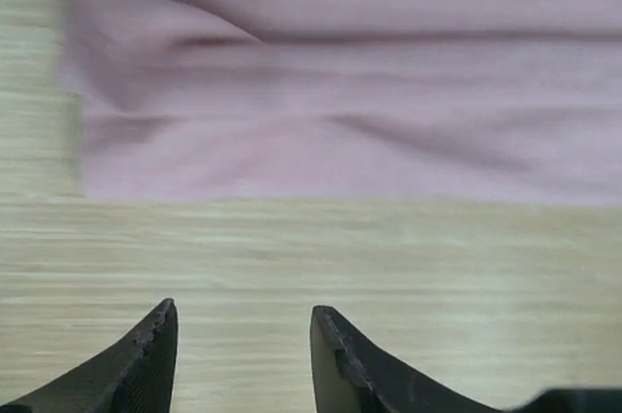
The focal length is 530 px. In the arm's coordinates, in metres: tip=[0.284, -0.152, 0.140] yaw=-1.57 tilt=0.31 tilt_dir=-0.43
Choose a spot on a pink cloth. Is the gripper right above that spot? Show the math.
Pink cloth: pixel (491, 60)
Going straight down, the gripper lands at: (214, 136)
Offset right in the image ~ 0.131 m
Offset up in the image ~ 0.033 m
Image right, in the arm's axes = (cos(yaw), sin(yaw)) = (cos(-1.57), sin(-1.57)) = (0.001, -1.000)
Image up, in the arm's axes = (-sin(yaw), cos(yaw)) = (1.000, 0.001)
Move = offset right * image right + offset up * image up = 0.131 * (0.001, -1.000) + 0.033 * (1.000, 0.001) = (0.033, -0.131) m
New position = tip + move = (0.284, -0.152) + (0.033, -0.131) = (0.317, -0.283) m
Distance to move = sqrt(0.033**2 + (-0.131)**2) = 0.135 m
Lined up (within 0.02 m)? 0.135 >= 0.02, so no
